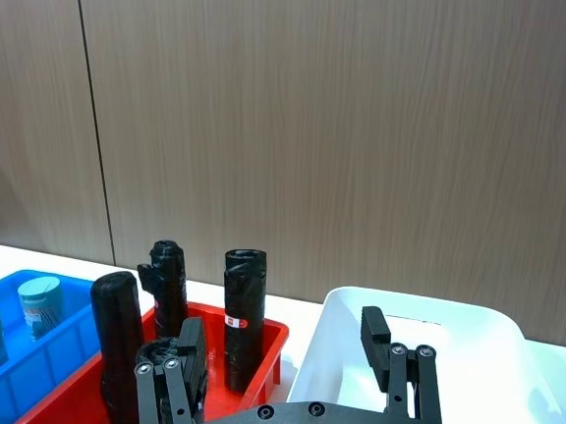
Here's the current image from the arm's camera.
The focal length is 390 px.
Prompt: From where this photo was taken, how far away is the spot at (60, 388)?
Response: approx. 14.1 inches

Prompt: camera to the spot at (323, 322) distance pls
Response: approx. 16.6 inches

Prompt: Report the depth value at the spot at (181, 284).
Response: approx. 17.9 inches

Prompt: How far off is the spot at (157, 91) from whoever took this picture?
Response: approx. 23.8 inches

Prompt: which is nearer, the spot at (477, 107) or the spot at (99, 67)
Response: the spot at (477, 107)

